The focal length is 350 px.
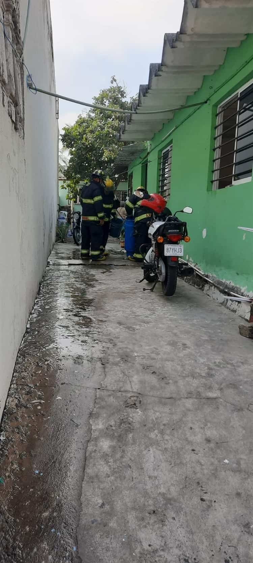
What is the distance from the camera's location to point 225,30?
12.1ft

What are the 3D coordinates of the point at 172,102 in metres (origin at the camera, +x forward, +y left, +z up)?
(6.41, -0.84, 3.31)

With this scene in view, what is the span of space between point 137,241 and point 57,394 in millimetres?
5282

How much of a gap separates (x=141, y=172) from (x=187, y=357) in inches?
372

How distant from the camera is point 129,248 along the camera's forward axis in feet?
26.1

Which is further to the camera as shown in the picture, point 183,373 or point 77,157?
point 77,157

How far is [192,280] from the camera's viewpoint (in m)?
5.58

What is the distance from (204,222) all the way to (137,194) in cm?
215

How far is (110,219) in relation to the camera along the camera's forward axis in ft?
25.3

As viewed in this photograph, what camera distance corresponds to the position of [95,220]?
271 inches

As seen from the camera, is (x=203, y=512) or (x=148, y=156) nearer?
(x=203, y=512)

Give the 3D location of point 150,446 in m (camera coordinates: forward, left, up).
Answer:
(1.72, -0.12, -0.82)

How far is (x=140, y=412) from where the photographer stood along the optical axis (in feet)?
6.56

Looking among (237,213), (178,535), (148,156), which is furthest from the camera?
(148,156)

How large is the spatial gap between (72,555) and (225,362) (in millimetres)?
1739

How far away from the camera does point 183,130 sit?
6305 millimetres

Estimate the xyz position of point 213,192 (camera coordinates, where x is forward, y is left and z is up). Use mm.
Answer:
(4809, -1203, 1233)

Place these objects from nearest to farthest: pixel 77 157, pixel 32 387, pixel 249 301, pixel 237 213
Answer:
pixel 32 387 < pixel 249 301 < pixel 237 213 < pixel 77 157

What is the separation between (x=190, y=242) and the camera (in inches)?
231

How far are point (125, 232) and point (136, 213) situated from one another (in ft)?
3.96

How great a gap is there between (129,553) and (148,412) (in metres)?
0.81

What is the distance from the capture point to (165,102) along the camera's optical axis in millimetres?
6375

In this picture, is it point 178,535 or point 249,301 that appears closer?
point 178,535
